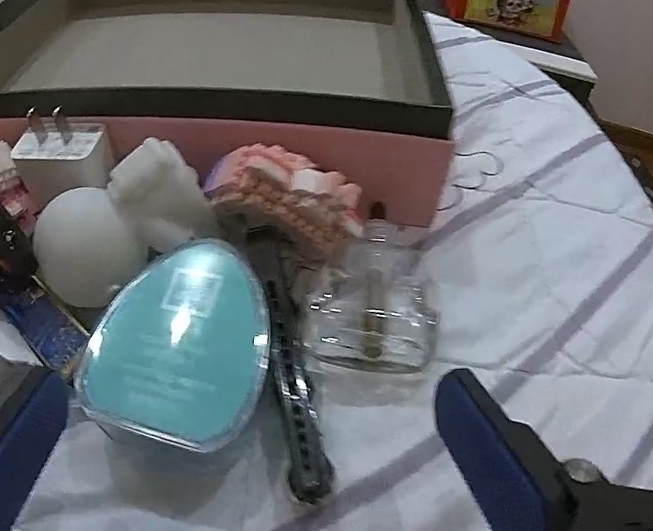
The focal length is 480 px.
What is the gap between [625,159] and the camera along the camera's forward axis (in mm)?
1446

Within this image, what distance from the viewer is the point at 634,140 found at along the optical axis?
150.4 centimetres

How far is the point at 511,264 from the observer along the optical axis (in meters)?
0.195

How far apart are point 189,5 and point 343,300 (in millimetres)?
300

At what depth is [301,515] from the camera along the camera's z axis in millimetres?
128

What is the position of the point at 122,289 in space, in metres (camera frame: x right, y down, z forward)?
(-0.070, 0.009, 0.154)

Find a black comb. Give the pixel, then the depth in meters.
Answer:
(296, 394), 0.143 meters

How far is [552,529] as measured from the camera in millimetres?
62

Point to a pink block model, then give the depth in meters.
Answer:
[296,194], 0.156 meters

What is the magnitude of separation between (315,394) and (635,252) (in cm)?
17.6

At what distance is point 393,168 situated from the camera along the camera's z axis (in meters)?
0.183

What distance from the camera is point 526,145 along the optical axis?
24.9cm

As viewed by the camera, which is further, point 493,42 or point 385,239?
point 493,42

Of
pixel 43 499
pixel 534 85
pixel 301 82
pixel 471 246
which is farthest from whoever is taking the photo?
pixel 534 85

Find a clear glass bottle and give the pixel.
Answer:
[370, 317]

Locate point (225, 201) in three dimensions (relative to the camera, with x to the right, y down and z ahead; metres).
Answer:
(-0.035, -0.022, 0.161)

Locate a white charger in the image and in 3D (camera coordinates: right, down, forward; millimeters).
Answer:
(61, 155), at (-100, -42, 158)

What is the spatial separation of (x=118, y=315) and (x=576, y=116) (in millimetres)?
297

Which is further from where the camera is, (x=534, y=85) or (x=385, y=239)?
(x=534, y=85)

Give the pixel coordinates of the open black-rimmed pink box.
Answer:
(187, 144)

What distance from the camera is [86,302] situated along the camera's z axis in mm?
153

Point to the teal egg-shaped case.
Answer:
(181, 340)

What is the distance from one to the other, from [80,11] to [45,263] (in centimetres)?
30.6
